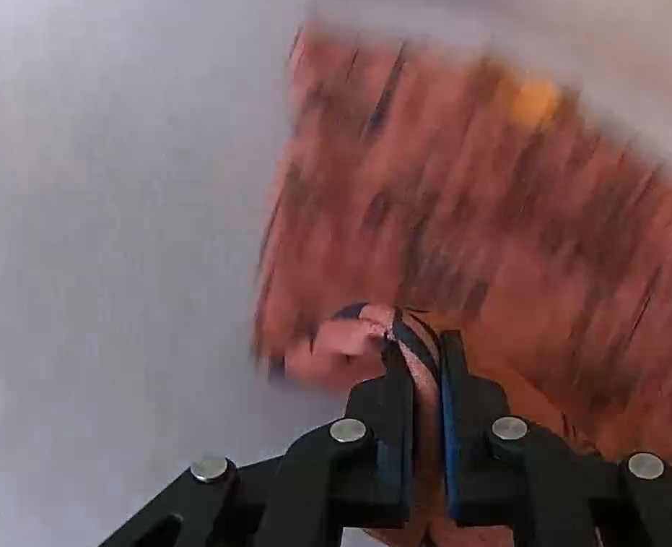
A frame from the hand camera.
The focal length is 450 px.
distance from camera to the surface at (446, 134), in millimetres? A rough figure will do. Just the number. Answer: 324
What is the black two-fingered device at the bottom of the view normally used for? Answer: It is used for grasping and holding objects.
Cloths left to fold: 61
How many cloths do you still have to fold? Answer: 61 cloths
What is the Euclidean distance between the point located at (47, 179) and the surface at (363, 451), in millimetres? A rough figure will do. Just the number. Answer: 257
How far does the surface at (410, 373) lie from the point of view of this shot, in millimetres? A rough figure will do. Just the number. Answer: 104
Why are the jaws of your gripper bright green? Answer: They aren't green; they're black.
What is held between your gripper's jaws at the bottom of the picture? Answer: A reddish-orange patterned cloth
